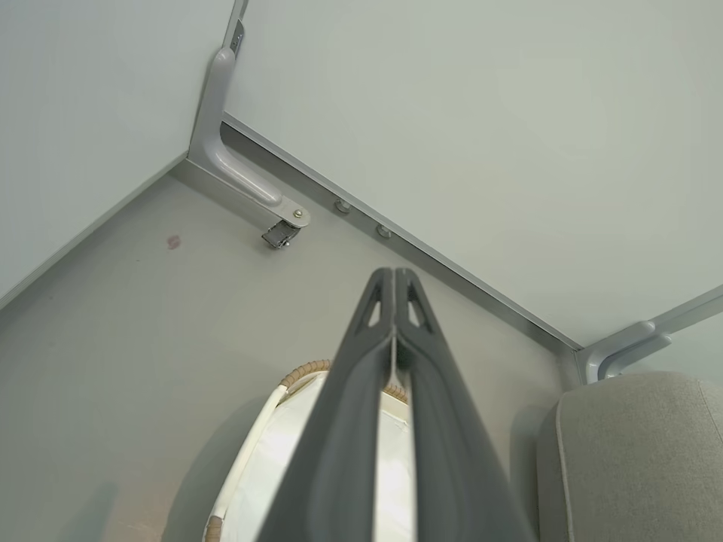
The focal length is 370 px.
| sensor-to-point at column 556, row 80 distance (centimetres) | 47.6 |
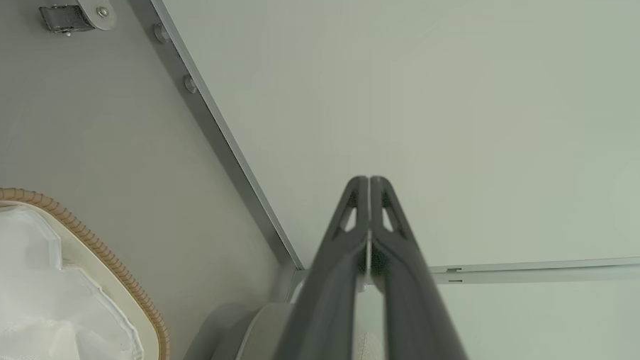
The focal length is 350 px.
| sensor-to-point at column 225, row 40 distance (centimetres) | 58.6 |
